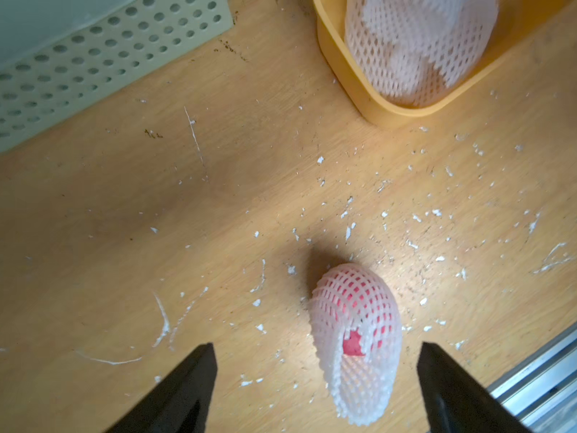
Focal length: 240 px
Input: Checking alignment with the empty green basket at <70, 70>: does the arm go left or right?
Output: left
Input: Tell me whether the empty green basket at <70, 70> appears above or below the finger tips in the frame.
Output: above
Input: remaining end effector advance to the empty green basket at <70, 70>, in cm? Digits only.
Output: 17.0
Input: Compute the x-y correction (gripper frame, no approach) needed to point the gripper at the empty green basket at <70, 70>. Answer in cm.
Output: 20.2 left, then 10.0 up
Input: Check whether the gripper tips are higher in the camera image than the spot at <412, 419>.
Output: yes
